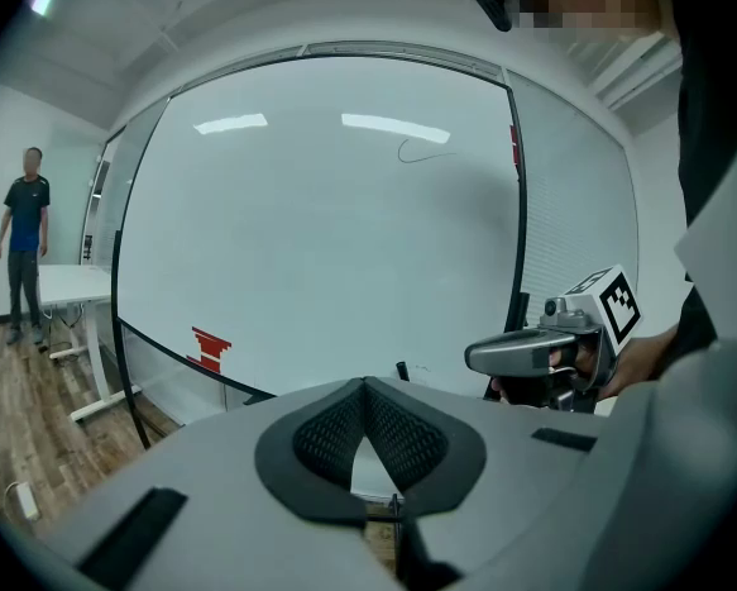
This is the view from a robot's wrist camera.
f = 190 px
What is the depth value of the marker @ (401, 372)?
35.4cm
Estimate depth: pixel (317, 204).
33.5cm
Check whether the distance from the camera to pixel (305, 296) exceeds 20cm. (yes/no)
yes
From pixel (309, 351), how far is the marker @ (401, 372)?
18.4cm
Estimate the distance from the camera to pixel (304, 209).
33.5cm
please estimate depth for pixel (475, 389)
35.9cm
